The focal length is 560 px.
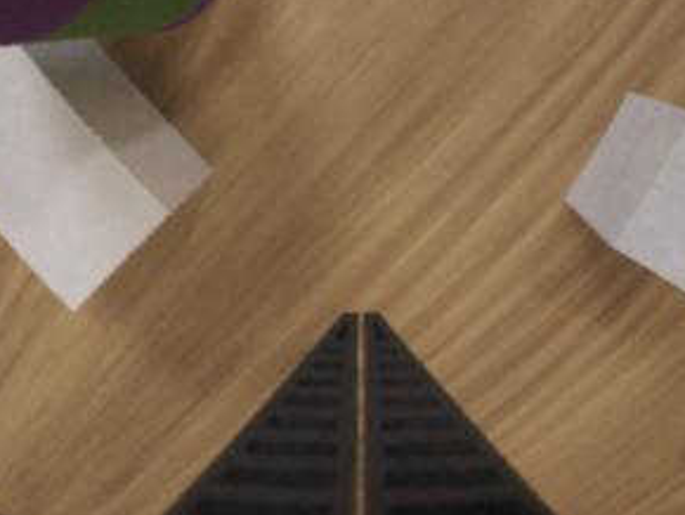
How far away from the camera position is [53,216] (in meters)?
0.14

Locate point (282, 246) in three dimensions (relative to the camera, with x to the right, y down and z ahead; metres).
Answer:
(-0.020, -0.003, 0.188)

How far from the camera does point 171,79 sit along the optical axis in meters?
0.17

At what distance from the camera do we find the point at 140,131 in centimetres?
15.3

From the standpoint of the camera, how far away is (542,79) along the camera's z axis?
0.526 feet

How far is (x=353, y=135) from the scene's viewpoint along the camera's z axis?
0.17m

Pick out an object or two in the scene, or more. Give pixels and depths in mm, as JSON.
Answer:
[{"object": "block", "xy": [674, 194], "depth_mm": 130}]

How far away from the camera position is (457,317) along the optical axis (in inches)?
7.67

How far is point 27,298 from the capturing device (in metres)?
0.20

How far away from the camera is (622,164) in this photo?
148 millimetres
